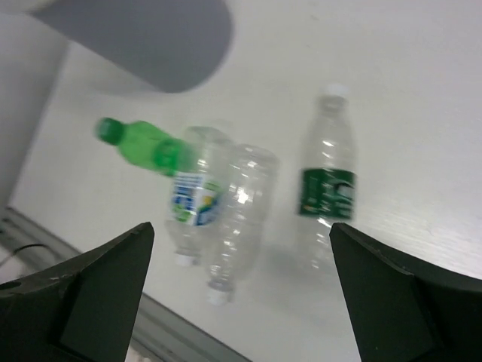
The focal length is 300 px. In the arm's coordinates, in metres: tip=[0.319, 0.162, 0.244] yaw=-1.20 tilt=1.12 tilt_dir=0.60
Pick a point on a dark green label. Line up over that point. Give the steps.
Dark green label: pixel (328, 188)
Where the gripper would land: (326, 243)
Offset right in the picture ≈ 0.015 m
Offset up in the picture ≈ 0.060 m
Picture right, in the arm's axes = (cos(yaw), sin(yaw)) = (cos(-1.20), sin(-1.20)) = (0.362, -0.932)
Picture up, in the arm's axes = (-sin(yaw), cos(yaw)) = (0.932, 0.362)
Move = offset right · picture right + offset up · picture up = 0.015 · (0.362, -0.932) + 0.060 · (0.932, 0.362) = (0.061, 0.008) m
New position = tip + move = (0.319, 0.162) + (0.061, 0.008) = (0.380, 0.170) m
Length of the move = √(0.061² + 0.008²) = 0.062 m
Lined up before the move (within 0.02 m)? 0.062 ≥ 0.02, so no
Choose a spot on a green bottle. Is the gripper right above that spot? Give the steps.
Green bottle: pixel (136, 139)
Where the gripper would land: (326, 243)
Offset right in the picture ≈ -0.208 m
Offset up in the picture ≈ 0.129 m
Picture right, in the arm's axes = (cos(yaw), sin(yaw)) = (cos(-1.20), sin(-1.20)) = (0.362, -0.932)
Picture up, in the arm's axes = (-sin(yaw), cos(yaw)) = (0.932, 0.362)
Move = offset right · picture right + offset up · picture up = -0.208 · (0.362, -0.932) + 0.129 · (0.932, 0.362) = (0.045, 0.241) m
New position = tip + move = (0.319, 0.162) + (0.045, 0.241) = (0.364, 0.403) m
Length of the move = √(0.045² + 0.241²) = 0.245 m
Lined up (within 0.02 m)? 0.245 ≥ 0.02, so no
